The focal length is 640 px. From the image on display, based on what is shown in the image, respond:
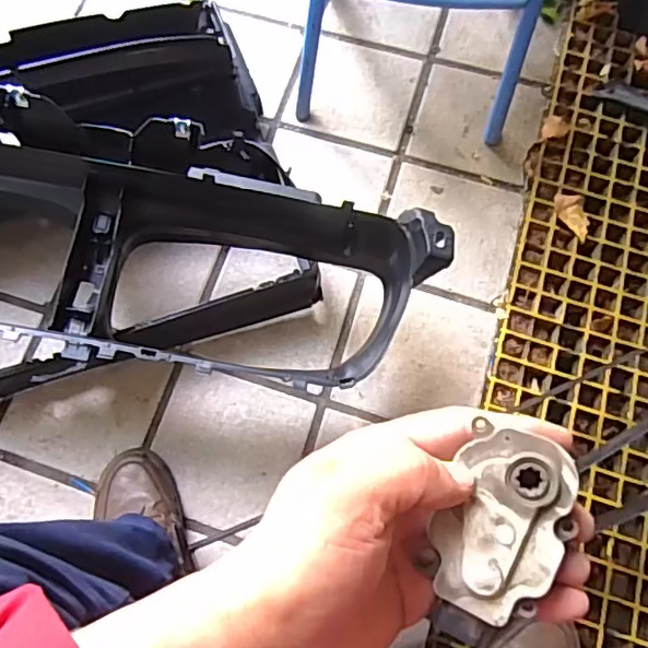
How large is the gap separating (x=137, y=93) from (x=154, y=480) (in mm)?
531

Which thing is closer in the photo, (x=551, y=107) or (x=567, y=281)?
(x=567, y=281)

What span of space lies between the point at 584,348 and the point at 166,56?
0.736m

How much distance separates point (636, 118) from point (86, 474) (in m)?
1.049

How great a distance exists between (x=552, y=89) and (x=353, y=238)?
0.542 metres

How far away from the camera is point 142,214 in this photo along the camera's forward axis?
32.67 inches

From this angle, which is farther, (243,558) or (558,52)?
(558,52)

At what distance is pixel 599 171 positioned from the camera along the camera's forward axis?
43.14 inches

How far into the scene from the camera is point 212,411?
2.939ft

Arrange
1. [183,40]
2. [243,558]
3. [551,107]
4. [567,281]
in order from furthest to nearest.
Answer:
[551,107]
[567,281]
[183,40]
[243,558]

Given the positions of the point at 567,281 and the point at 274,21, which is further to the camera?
the point at 274,21

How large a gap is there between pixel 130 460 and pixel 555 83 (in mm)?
933

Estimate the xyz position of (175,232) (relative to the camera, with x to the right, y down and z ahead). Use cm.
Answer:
(-20.5, -12.7, 86.5)

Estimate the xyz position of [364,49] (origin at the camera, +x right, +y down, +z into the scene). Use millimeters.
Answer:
(71, -493, 1147)

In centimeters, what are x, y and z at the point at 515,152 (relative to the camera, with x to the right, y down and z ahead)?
(31.3, -28.5, 108.7)

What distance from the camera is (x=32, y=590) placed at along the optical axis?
0.867ft

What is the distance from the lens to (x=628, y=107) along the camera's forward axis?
3.695ft

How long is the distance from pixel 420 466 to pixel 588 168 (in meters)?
0.967

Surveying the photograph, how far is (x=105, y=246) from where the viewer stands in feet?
2.601

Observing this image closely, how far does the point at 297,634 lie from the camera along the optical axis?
24.8cm

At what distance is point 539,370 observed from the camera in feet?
3.172

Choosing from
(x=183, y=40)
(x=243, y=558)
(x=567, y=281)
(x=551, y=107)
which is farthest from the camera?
(x=551, y=107)

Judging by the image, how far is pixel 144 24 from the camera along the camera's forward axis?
925mm
